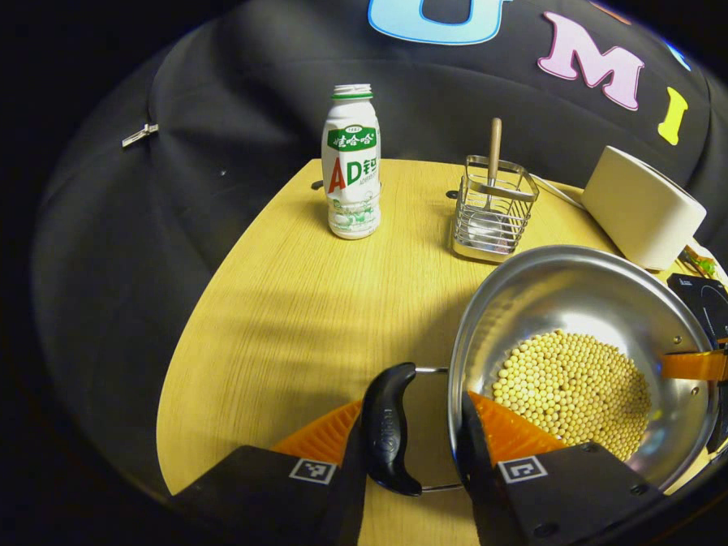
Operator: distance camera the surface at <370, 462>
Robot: About 84 mm
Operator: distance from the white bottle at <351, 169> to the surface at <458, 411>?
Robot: About 241 mm
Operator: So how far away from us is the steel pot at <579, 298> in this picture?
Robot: About 177 mm
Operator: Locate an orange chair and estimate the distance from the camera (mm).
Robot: I don't see the orange chair anywhere in the frame.
